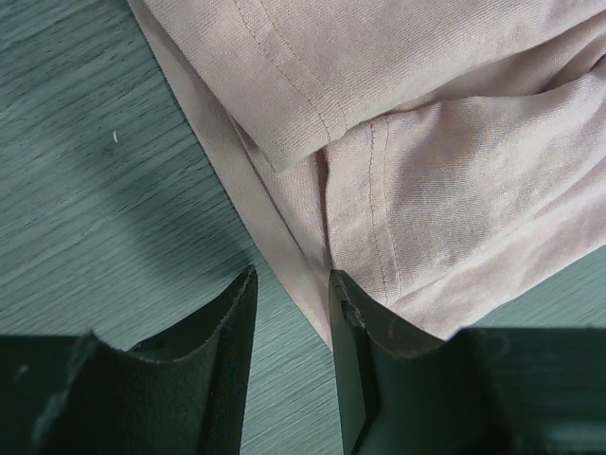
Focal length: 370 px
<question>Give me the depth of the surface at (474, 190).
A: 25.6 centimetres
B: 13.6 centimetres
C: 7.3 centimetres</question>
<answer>B</answer>
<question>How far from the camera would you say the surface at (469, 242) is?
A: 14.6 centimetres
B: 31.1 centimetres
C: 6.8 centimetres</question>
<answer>A</answer>
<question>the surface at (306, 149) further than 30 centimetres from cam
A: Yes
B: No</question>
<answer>B</answer>
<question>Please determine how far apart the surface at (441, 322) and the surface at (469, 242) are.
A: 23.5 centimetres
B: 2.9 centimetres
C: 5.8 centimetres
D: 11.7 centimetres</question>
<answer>C</answer>
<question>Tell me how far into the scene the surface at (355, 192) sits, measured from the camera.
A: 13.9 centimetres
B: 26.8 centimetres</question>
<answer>A</answer>
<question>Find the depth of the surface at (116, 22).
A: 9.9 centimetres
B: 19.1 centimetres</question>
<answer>A</answer>
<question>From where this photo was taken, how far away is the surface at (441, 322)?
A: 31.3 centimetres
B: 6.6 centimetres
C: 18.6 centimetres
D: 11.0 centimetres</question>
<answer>C</answer>
